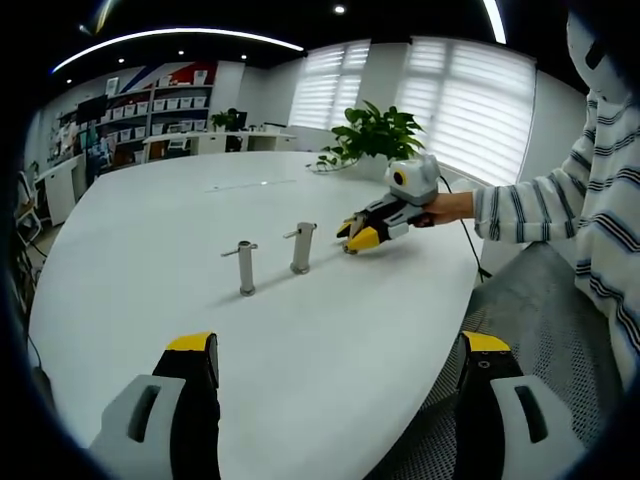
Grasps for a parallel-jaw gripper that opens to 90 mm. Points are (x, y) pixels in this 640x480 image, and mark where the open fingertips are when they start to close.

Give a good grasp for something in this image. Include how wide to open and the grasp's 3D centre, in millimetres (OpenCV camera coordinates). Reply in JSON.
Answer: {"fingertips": [[287, 244], [314, 253]], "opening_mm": 37, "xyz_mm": [-42, 5, 261]}

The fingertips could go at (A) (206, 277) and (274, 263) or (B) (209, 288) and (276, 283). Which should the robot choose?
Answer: A

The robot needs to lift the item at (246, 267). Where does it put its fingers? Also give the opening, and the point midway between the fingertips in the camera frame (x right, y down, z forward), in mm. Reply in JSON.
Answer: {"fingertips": [[233, 290], [252, 252]], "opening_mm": 66, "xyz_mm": [-95, 26, 208]}

